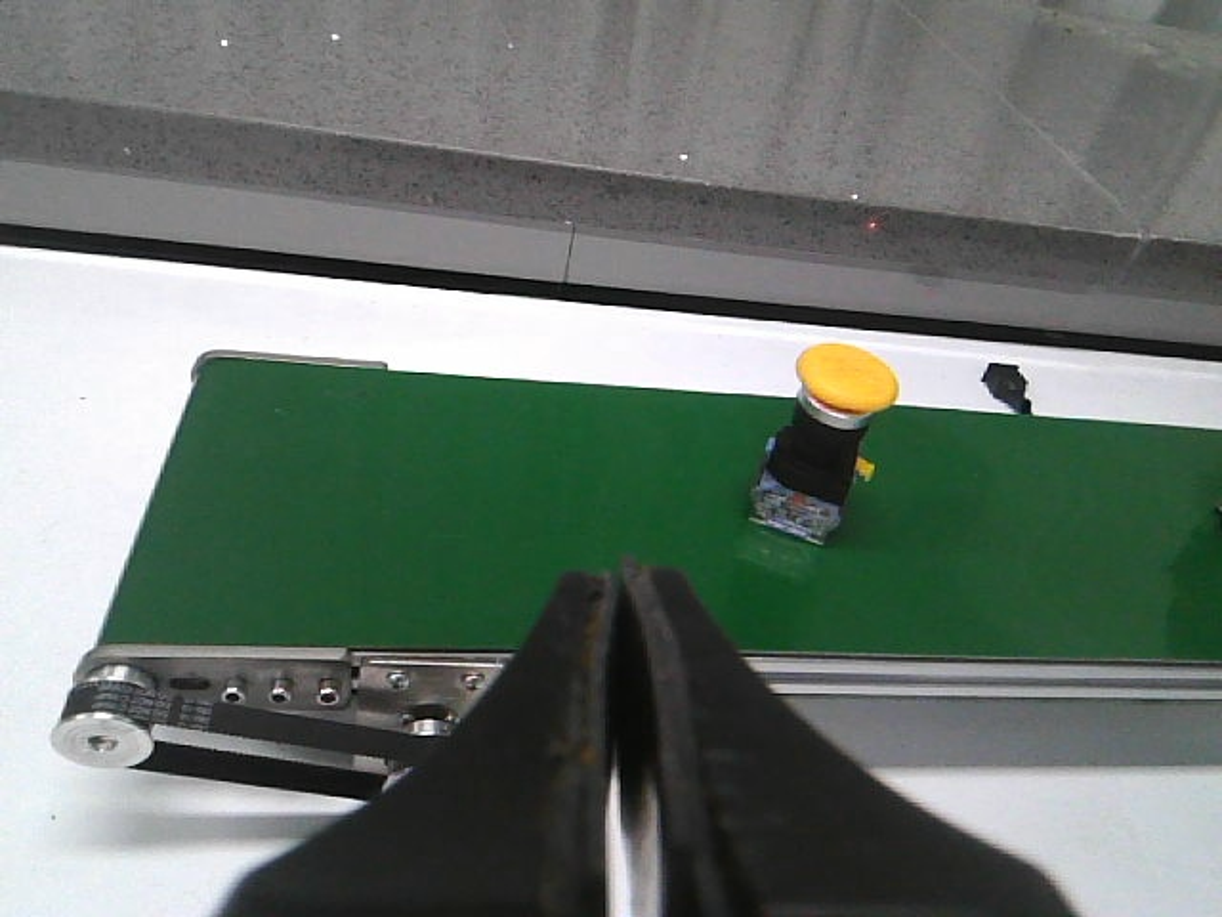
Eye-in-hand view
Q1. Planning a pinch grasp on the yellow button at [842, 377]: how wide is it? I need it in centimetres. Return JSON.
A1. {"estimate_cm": 3.8}

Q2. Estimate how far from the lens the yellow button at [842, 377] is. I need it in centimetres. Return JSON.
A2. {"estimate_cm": 34.5}

